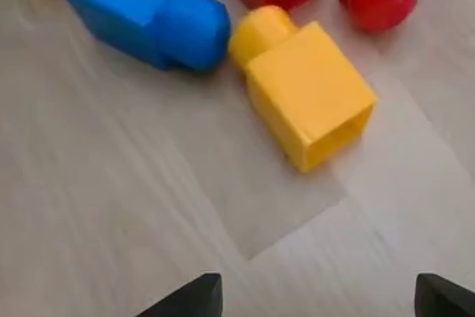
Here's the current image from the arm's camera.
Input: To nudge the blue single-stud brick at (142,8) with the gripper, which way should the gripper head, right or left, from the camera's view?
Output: left
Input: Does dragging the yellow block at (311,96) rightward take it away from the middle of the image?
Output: yes
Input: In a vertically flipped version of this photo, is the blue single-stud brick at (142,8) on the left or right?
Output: left
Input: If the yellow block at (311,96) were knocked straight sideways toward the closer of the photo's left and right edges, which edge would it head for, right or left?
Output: right
